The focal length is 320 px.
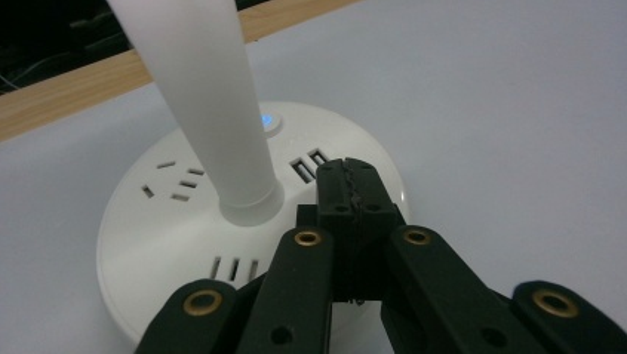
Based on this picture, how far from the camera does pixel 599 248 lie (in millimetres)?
132

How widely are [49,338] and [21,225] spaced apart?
66mm

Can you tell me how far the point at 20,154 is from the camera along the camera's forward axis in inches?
7.42

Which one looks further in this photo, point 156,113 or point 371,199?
point 156,113

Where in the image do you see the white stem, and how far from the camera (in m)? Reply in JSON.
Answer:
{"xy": [214, 110], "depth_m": 0.076}

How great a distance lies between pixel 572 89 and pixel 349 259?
198mm

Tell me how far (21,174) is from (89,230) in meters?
0.068

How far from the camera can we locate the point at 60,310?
13.1cm

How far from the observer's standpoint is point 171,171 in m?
0.132

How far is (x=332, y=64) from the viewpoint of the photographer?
8.70 inches

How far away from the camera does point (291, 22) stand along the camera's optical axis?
0.277 meters

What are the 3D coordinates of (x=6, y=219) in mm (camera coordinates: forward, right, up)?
(161, -155, -22)

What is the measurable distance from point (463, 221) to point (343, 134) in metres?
0.066

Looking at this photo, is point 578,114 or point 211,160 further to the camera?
point 578,114

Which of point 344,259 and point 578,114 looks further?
point 578,114

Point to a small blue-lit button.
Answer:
(267,120)

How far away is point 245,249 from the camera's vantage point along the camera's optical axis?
109mm

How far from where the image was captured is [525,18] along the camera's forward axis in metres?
0.243

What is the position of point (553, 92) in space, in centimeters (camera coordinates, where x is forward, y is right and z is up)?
(19.1, 14.4, 5.1)
